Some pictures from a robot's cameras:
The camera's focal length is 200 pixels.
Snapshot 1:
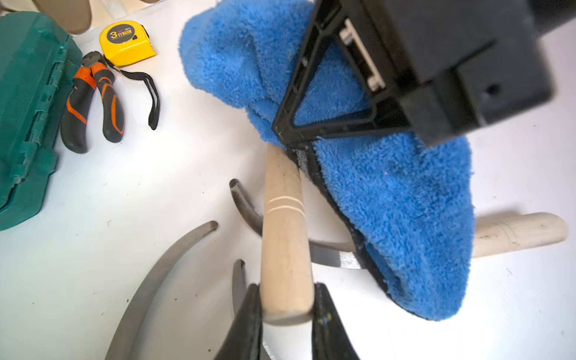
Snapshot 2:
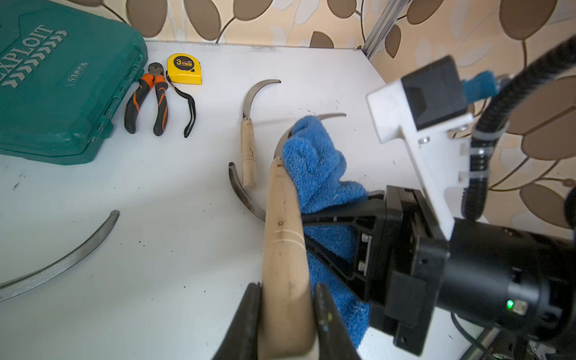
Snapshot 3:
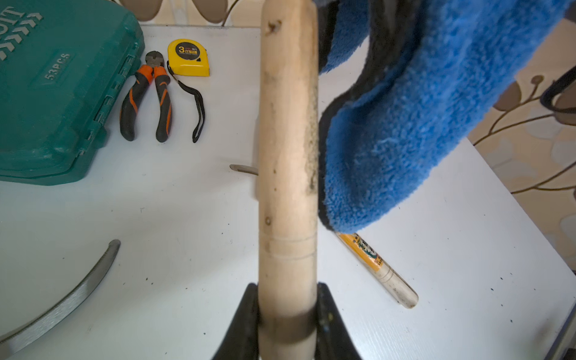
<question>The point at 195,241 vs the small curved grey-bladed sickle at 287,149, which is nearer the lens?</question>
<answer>The small curved grey-bladed sickle at 287,149 is closer to the camera.</answer>
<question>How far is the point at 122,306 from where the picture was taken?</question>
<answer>That's 7.7 in.</answer>
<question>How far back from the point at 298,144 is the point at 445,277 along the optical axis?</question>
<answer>The point at 445,277 sits 9.6 in further back.</answer>
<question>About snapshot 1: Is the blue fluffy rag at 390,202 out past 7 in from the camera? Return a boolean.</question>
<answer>False</answer>
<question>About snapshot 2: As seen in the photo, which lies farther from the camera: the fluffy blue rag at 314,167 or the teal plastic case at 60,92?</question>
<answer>That's the teal plastic case.</answer>
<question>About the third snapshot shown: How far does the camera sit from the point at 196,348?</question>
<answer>Somewhere near 7.8 in.</answer>
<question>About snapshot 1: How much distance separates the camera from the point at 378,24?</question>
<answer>Depth: 2.7 in.</answer>
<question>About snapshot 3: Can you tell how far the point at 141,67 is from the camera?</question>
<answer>Depth: 11.4 in.</answer>
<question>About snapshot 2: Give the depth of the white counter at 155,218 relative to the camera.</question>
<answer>It's about 10.8 in away.</answer>
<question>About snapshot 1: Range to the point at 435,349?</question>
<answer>About 5.9 in from the camera.</answer>
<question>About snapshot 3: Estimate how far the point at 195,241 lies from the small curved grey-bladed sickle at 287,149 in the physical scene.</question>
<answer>approx 8.5 in</answer>
